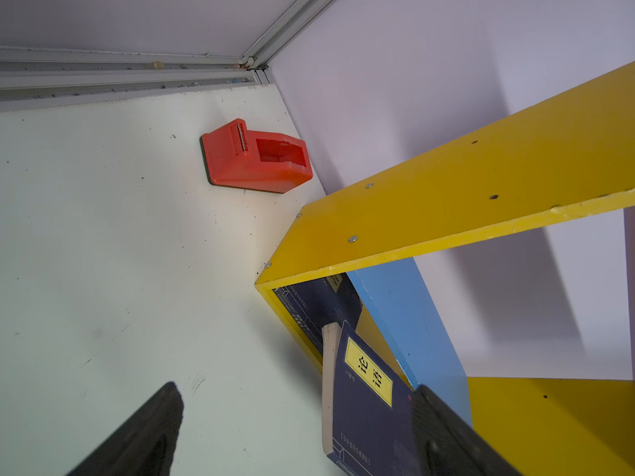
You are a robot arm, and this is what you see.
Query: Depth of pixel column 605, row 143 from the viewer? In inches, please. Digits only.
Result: 8.7
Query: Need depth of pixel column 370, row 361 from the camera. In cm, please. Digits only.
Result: 31.1
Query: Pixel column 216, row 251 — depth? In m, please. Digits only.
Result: 0.320
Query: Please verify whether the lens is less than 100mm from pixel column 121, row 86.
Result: no
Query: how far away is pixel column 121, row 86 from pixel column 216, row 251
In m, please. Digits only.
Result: 0.209
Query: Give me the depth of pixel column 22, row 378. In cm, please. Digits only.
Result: 16.2
